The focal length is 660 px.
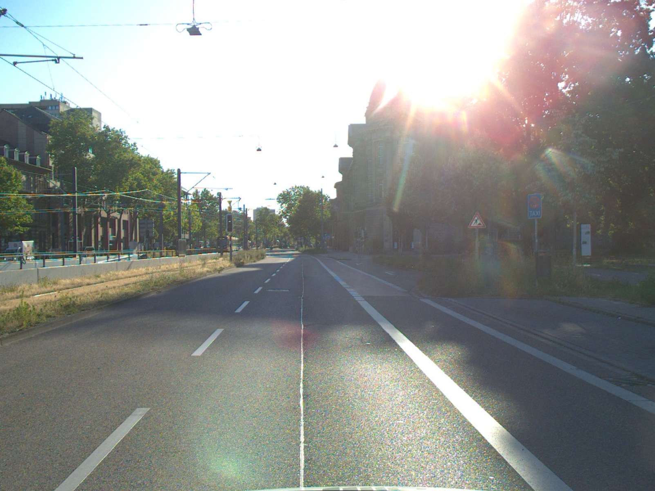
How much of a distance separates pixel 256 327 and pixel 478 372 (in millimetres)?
5231

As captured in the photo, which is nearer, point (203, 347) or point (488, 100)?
point (203, 347)

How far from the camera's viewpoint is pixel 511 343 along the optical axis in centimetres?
1046

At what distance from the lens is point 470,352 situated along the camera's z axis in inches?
375

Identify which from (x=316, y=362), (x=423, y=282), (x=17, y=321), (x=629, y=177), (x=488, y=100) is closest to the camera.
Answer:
(x=316, y=362)

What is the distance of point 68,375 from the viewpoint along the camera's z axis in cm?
779

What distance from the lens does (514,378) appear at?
302 inches

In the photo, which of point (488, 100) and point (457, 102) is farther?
point (457, 102)

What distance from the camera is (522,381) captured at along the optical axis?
298 inches

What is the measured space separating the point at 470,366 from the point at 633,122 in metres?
36.5

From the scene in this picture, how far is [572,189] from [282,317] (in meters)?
10.2

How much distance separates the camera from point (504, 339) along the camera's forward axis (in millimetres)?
10901

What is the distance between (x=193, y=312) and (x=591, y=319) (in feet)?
27.7

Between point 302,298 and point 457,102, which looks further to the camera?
point 457,102

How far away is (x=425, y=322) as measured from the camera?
13154 mm

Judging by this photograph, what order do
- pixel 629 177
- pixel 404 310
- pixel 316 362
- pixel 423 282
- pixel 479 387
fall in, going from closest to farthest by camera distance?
pixel 479 387
pixel 316 362
pixel 404 310
pixel 423 282
pixel 629 177

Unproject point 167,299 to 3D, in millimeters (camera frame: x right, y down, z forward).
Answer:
(-4395, 1412, 18247)

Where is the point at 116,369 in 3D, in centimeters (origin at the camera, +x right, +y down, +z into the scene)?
(-258, 145, 814)

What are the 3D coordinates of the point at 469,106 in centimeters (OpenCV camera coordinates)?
(1125, -1046, 5199)

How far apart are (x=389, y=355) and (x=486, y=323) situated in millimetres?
4373

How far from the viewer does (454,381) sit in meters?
7.48

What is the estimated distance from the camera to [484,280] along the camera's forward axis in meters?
20.9

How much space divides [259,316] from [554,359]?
22.8 feet
